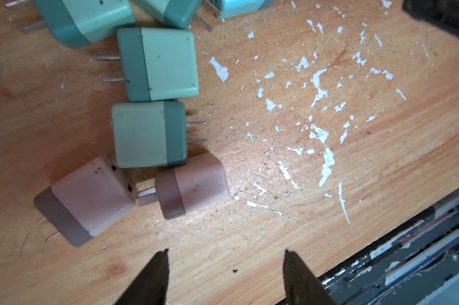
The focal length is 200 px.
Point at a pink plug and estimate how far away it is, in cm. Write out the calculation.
Location: (190, 187)
Edge pixels: (142, 205), (225, 170)
Span in the image = √((225 − 142)² + (205 − 170)²) = 90 px
Actual span ≈ 6.1 cm
Distance = focal length × actual span ÷ span in the image = 200 × 6.1 ÷ 90 = 13.6 cm
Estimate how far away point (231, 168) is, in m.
0.180
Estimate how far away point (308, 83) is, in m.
0.188
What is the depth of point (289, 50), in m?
0.178
